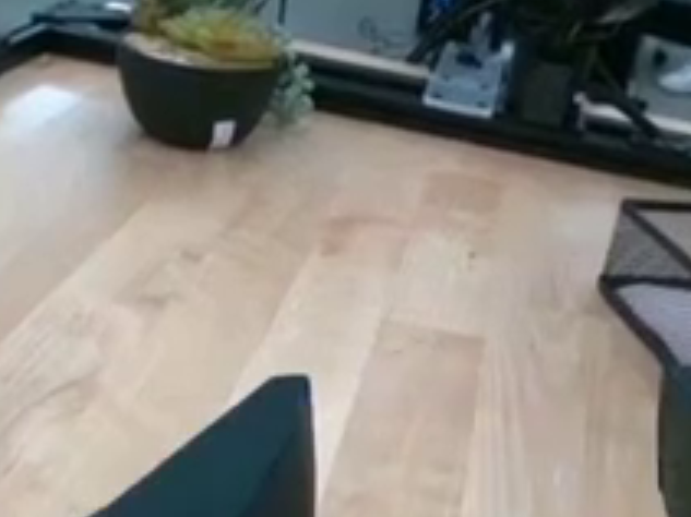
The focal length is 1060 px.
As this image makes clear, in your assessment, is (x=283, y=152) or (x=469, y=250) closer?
(x=469, y=250)

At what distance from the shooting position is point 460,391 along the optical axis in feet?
1.464

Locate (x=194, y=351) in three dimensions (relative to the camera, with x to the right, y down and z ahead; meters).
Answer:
(-0.062, 0.038, 0.444)

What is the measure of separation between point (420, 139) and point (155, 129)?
193 millimetres

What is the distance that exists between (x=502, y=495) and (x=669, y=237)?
213 mm

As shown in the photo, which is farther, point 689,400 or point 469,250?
point 469,250

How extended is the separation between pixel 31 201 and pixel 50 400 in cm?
17.7

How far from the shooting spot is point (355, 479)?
38.3cm

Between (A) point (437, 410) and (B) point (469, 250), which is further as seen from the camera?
(B) point (469, 250)

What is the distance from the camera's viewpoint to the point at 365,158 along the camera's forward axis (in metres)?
0.680

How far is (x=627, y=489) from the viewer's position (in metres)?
0.402

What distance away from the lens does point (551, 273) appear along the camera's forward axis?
0.567 meters

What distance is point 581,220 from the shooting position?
2.111ft

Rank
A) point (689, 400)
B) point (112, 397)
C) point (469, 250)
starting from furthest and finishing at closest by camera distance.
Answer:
1. point (469, 250)
2. point (112, 397)
3. point (689, 400)

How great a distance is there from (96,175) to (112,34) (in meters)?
0.220

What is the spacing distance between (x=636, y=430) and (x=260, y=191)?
262 millimetres

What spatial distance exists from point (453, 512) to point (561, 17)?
438mm

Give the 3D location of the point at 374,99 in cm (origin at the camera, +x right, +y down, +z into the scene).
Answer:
(2.1, -11.4, 75.4)

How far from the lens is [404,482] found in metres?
0.385

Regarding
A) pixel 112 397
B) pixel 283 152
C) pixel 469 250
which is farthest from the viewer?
pixel 283 152

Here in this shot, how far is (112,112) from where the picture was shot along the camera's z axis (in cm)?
68.2

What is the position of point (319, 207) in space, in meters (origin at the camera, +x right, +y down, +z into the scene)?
(-0.014, -0.029, 0.596)

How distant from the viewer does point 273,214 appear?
582 mm
